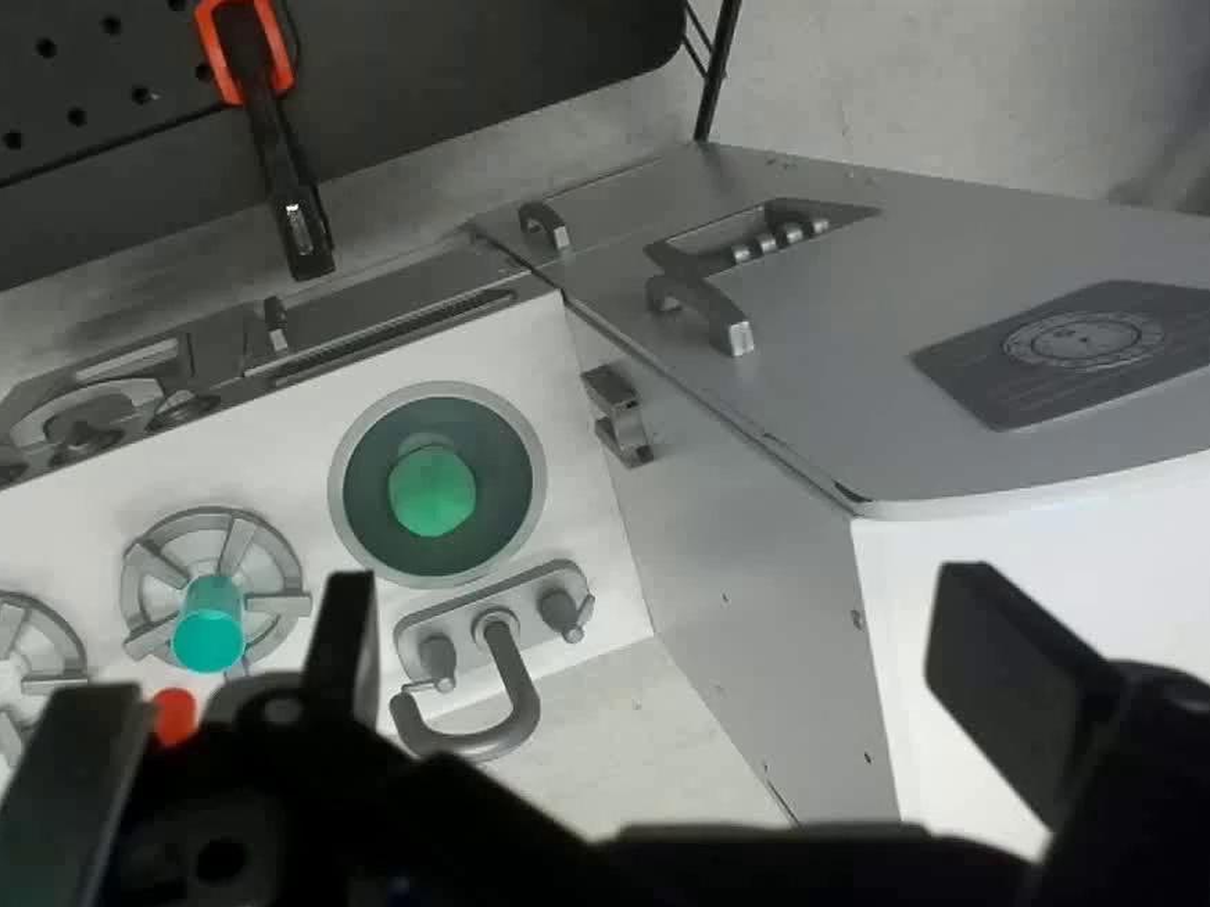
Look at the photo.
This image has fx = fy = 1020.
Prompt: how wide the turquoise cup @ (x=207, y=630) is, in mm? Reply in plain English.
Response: To grasp the turquoise cup @ (x=207, y=630), the gripper must open about 44 millimetres.

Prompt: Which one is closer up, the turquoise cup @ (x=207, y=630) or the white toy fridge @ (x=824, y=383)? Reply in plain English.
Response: Of the turquoise cup @ (x=207, y=630) and the white toy fridge @ (x=824, y=383), the shallower in depth is the white toy fridge.

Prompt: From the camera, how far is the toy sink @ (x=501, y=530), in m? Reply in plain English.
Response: Looking through the camera, the toy sink @ (x=501, y=530) is about 0.767 metres away.

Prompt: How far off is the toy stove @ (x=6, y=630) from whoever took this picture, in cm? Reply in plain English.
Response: From the lens, the toy stove @ (x=6, y=630) is about 71.3 centimetres away.

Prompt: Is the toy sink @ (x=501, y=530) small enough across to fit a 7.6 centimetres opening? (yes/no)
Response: No

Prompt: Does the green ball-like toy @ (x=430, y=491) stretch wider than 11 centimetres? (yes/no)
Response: No

